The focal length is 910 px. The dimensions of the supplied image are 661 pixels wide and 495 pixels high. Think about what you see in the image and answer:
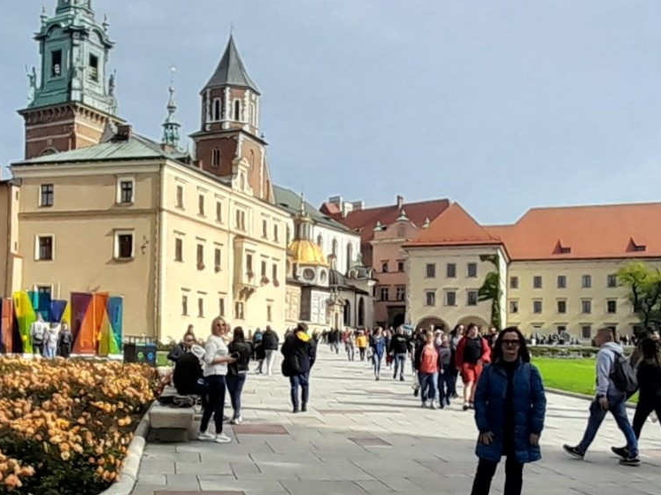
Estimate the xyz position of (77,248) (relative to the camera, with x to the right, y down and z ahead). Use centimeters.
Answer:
(-1608, 7, 5580)

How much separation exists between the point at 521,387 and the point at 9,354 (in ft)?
103

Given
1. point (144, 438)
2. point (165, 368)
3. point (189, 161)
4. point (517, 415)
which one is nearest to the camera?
point (517, 415)

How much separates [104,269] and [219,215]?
37.2 feet

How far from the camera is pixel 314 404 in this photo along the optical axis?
19.8 meters

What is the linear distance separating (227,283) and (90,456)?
5788 cm

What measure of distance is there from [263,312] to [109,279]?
19.1m

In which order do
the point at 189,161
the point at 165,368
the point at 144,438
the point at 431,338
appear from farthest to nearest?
1. the point at 189,161
2. the point at 165,368
3. the point at 431,338
4. the point at 144,438

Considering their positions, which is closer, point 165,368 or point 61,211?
point 165,368

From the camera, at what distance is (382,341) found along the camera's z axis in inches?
1390

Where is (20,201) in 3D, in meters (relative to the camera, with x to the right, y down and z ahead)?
(-20.04, -2.98, 56.42)

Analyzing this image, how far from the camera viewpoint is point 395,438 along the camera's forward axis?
1407cm

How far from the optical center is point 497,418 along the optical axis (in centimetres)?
771

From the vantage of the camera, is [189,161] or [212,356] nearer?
[212,356]

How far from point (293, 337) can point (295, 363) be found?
0.52 meters

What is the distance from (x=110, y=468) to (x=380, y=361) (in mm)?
29335

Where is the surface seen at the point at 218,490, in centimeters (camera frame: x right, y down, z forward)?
(-112, 241, 886)

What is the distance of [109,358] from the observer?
34.0 metres

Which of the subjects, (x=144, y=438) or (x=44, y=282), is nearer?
(x=144, y=438)

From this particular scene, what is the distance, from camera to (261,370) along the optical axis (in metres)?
32.6

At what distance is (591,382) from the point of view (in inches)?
1187

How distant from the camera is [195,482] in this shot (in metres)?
9.24

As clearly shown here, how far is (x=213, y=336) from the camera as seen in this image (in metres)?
13.4
